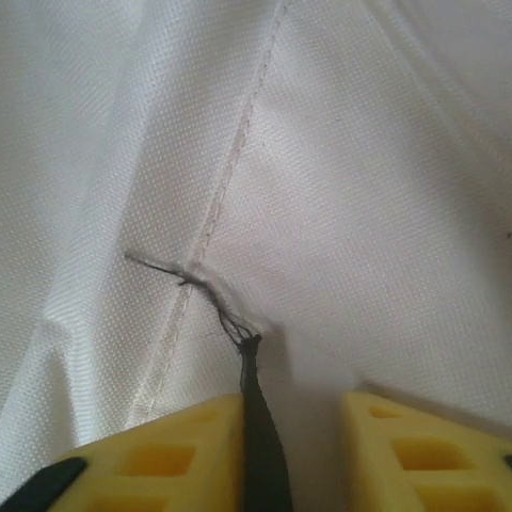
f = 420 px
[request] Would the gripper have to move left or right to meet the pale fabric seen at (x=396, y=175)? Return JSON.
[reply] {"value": "right"}
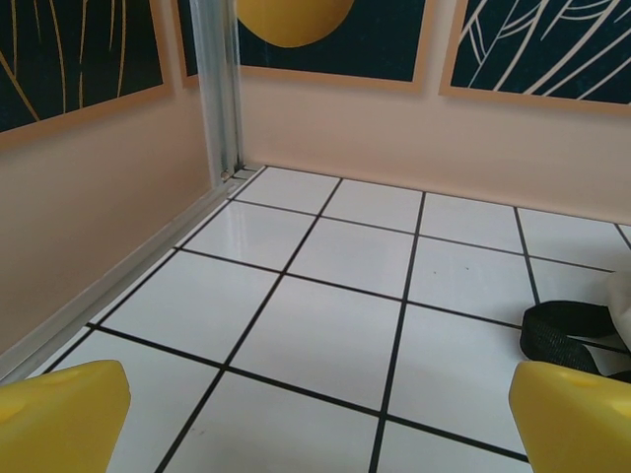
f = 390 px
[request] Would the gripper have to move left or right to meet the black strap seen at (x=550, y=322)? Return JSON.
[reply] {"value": "right"}
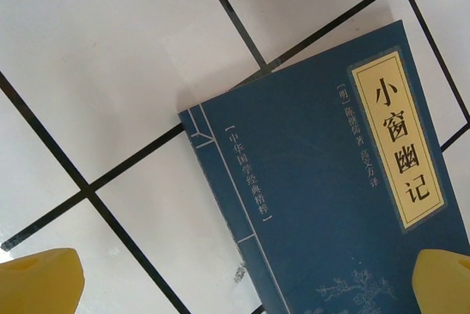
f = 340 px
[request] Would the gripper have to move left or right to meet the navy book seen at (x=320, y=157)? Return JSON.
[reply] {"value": "right"}
